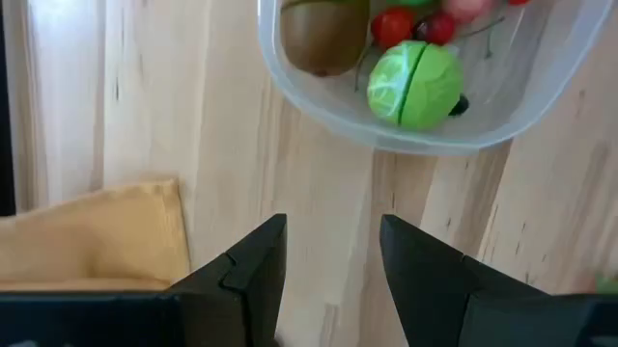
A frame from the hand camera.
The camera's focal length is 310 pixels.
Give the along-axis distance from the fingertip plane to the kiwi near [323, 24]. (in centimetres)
9.0 cm
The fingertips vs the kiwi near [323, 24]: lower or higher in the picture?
lower
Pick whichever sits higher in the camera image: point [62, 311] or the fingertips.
the fingertips
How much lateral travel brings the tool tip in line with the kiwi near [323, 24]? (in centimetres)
left 0.4 cm
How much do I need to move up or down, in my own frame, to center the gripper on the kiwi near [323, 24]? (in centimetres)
up 7.5 cm
